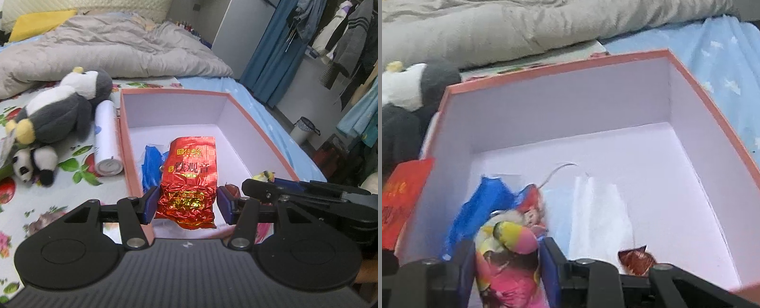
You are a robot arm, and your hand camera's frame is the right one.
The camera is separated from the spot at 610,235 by 37.7 cm.
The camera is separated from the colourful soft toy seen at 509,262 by 12.9 cm.
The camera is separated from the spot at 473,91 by 46.1 cm.
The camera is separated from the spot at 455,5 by 87.5 cm.
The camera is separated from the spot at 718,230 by 37.1 cm.
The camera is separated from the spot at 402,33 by 69.1 cm.
